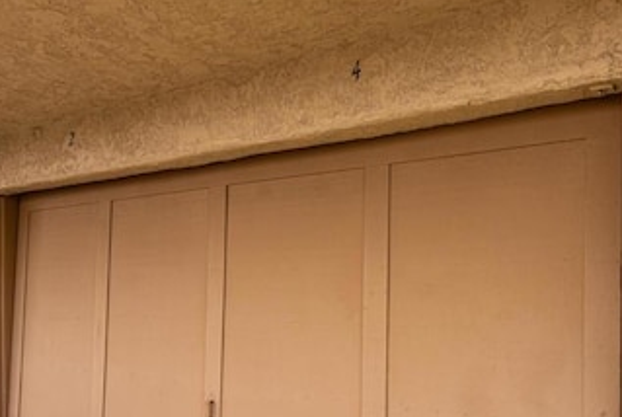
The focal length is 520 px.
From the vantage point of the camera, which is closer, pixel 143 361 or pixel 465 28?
pixel 465 28

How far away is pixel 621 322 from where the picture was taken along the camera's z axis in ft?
6.89

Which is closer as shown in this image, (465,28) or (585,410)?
(585,410)

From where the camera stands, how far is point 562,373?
7.25ft

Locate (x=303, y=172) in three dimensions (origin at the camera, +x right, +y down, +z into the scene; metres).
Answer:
(-0.03, -0.19, 3.22)

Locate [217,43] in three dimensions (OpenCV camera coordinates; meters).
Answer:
(-0.46, -0.81, 2.91)

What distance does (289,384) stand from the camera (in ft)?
9.96

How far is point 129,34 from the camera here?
2869 mm

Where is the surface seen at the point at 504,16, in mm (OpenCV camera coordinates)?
(867, -828, 2401)

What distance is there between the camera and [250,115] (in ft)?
10.5

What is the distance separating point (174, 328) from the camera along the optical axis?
3647mm

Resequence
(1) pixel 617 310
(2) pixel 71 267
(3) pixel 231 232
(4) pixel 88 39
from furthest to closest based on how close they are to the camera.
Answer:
1. (2) pixel 71 267
2. (3) pixel 231 232
3. (4) pixel 88 39
4. (1) pixel 617 310

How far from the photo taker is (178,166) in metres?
3.74

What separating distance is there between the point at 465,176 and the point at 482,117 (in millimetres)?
292

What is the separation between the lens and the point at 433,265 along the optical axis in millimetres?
2659

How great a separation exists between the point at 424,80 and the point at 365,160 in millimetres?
580

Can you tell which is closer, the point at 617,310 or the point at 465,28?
the point at 617,310

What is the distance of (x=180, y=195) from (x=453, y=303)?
2.12 metres

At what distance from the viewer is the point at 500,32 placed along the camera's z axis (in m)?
2.40

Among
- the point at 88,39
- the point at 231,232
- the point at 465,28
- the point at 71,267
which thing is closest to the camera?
the point at 465,28

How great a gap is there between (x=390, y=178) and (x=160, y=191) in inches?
71.8

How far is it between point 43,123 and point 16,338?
1.84 m

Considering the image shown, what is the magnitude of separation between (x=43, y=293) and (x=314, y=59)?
3116mm
